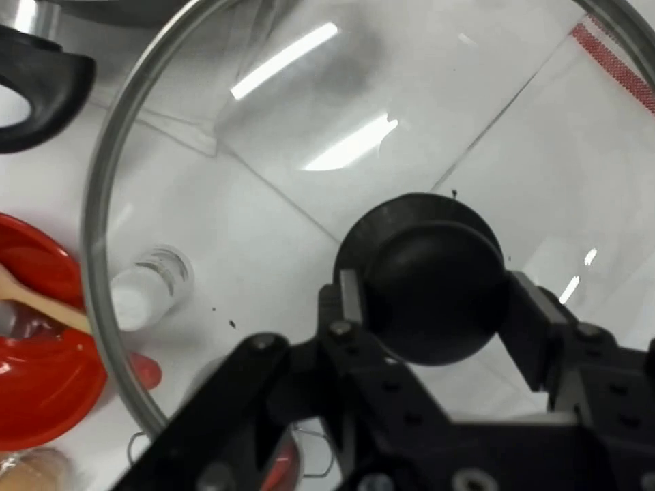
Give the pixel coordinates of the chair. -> I can't tell, because I don't see any chair.
